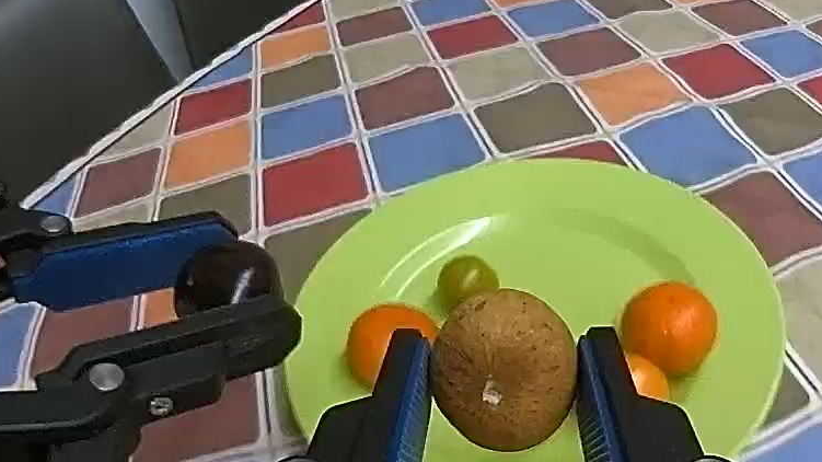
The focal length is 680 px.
Asked to hand over the left-hand one of the two as seen in the picture, which would you give, the orange at pixel (666, 322) or the brown fruit at pixel (501, 351)? -> the brown fruit
Would the claim 'the orange at pixel (666, 322) sits to the left of the brown fruit at pixel (501, 351) from the camera's view' be accurate? -> no
Which side of the image, left or right, is farther from the green plate at pixel (575, 233)? -> left
Is the part of the green plate at pixel (575, 233) lost if only the right half of the frame is kept? -> no
If the gripper traveled in a straight line from the camera to each object, which trip would be shorter, the brown fruit at pixel (501, 351) or the orange at pixel (666, 322)? -> the brown fruit
